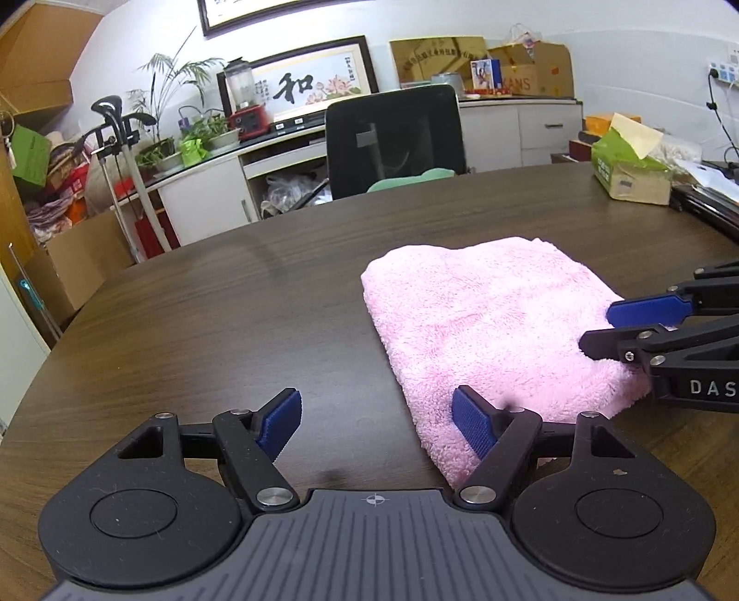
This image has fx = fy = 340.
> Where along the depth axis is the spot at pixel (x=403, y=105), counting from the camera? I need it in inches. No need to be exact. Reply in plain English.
Judging by eye, the spot at pixel (x=403, y=105) is 35 inches from the camera.
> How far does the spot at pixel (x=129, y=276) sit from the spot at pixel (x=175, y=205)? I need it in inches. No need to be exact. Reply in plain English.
The real-world distance between the spot at pixel (x=175, y=205) and the spot at pixel (x=129, y=276) is approximately 40 inches.
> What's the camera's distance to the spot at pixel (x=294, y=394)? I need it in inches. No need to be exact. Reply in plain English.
The distance from the camera to the spot at pixel (x=294, y=394) is 5 inches.
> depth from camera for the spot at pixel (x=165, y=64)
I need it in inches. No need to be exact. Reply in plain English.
The distance from the camera to the spot at pixel (x=165, y=64) is 40 inches.
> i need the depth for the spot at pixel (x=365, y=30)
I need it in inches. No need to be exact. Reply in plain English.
From the viewpoint of this photo, the spot at pixel (x=365, y=30) is 55 inches away.
